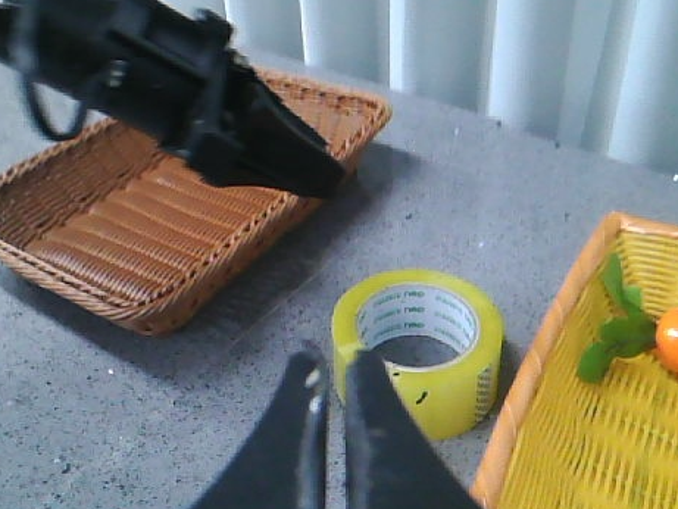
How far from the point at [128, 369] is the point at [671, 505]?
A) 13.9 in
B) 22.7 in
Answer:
A)
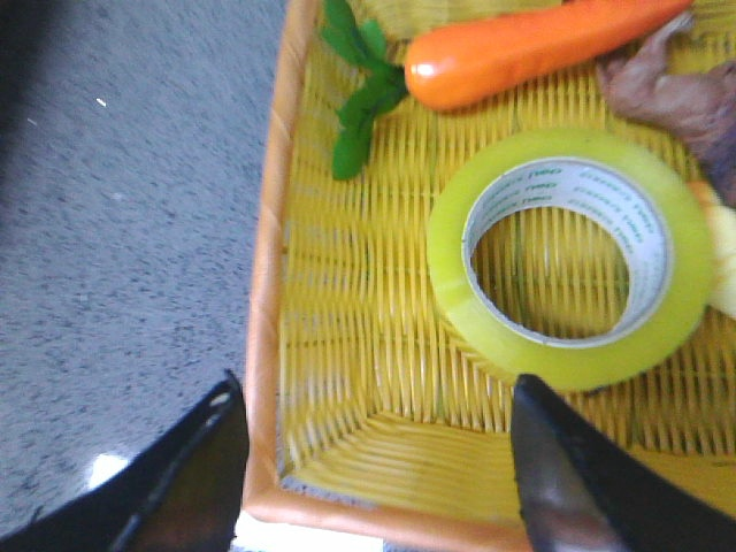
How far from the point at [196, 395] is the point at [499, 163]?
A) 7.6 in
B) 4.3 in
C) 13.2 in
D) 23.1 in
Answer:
A)
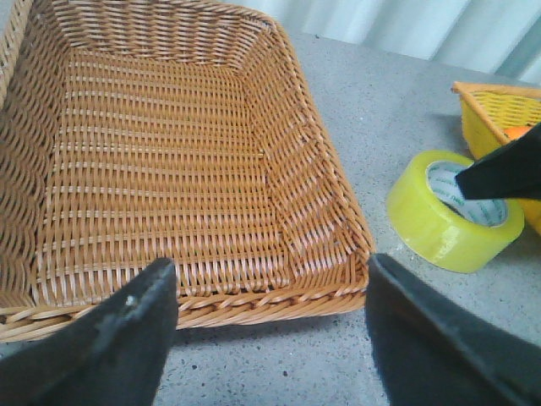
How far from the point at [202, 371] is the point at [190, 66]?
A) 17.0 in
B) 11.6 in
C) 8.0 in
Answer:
B)
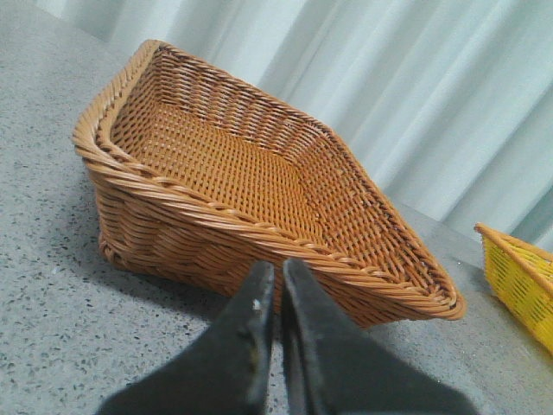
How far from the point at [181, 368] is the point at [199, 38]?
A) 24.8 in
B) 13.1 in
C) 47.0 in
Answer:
A)
